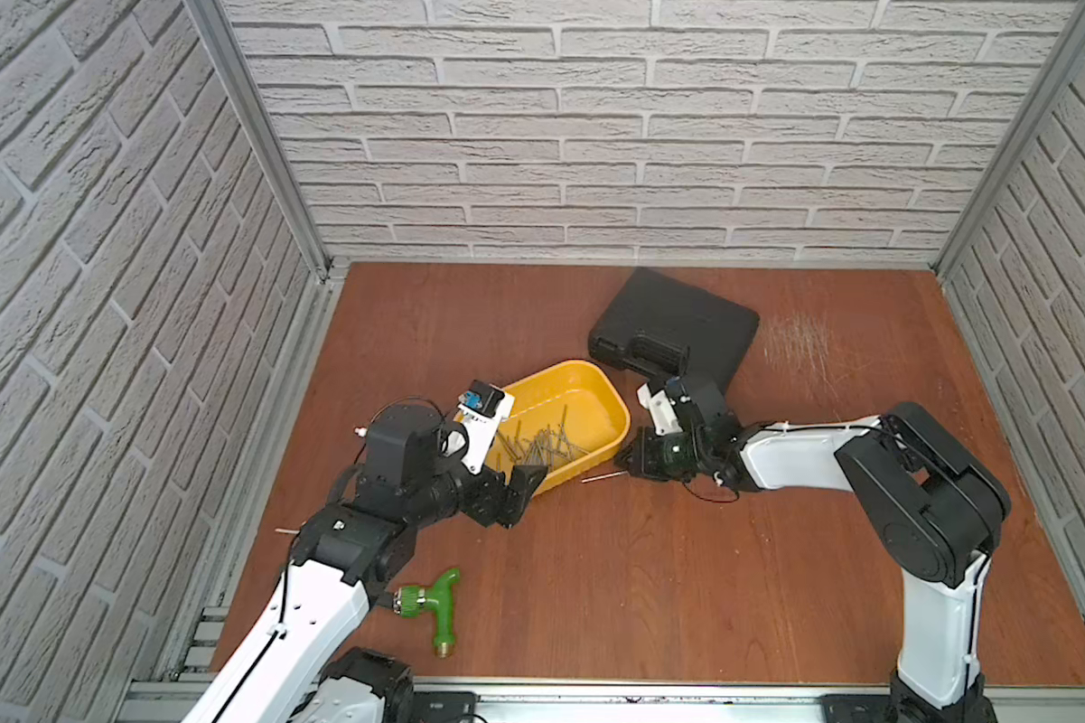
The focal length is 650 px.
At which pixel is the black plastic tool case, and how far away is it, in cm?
(659, 326), 108.6 cm
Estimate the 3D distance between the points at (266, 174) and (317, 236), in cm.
16.0
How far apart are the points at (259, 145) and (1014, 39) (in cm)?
114.1
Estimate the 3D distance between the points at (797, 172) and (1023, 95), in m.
0.34
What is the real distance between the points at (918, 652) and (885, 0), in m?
0.81
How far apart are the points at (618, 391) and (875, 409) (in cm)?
41.9
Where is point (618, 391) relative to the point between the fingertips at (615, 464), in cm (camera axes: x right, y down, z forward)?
0.4, -10.8, 0.6
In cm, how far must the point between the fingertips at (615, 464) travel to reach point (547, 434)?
11.4
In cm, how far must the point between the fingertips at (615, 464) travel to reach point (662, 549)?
13.8
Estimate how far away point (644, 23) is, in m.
0.92
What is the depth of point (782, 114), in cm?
102.9
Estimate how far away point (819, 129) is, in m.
1.05
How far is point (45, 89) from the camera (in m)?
0.64
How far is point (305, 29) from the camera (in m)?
0.92
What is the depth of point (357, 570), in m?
0.53
